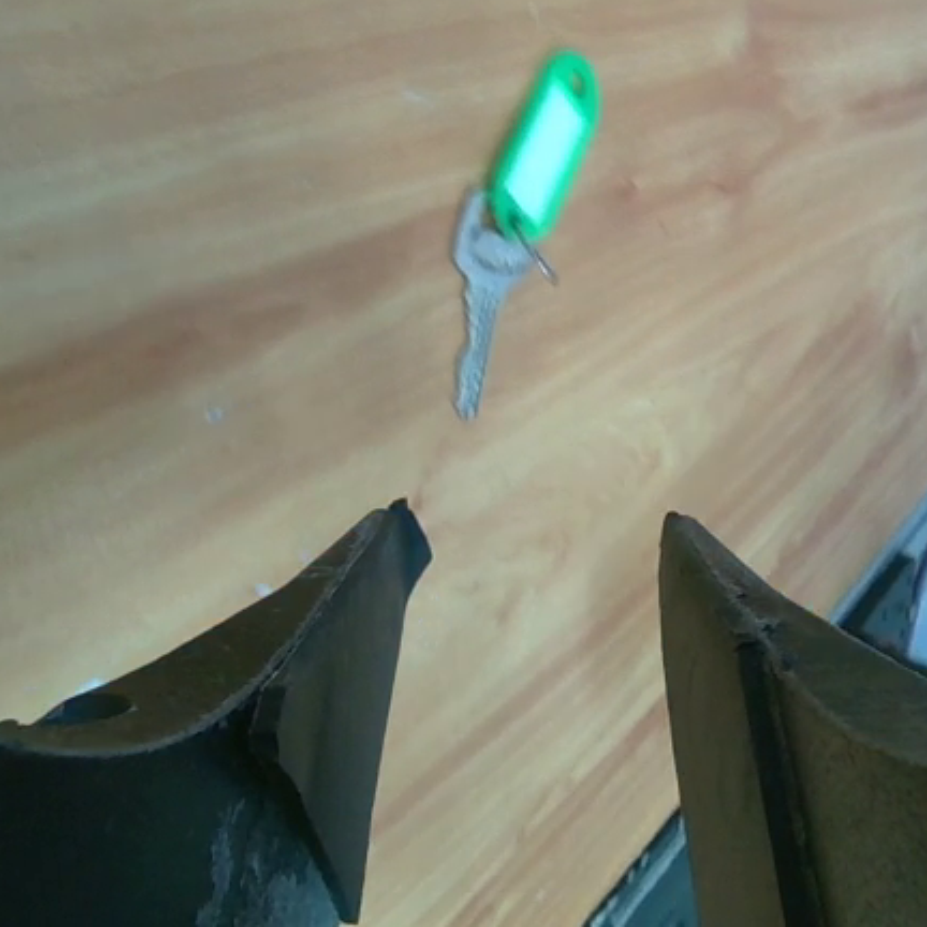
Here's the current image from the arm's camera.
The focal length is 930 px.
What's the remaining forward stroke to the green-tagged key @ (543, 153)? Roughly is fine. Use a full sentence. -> Ignoring sideways offset, the green-tagged key @ (543, 153) is ahead of the fingertips along the approach axis by 10 cm.
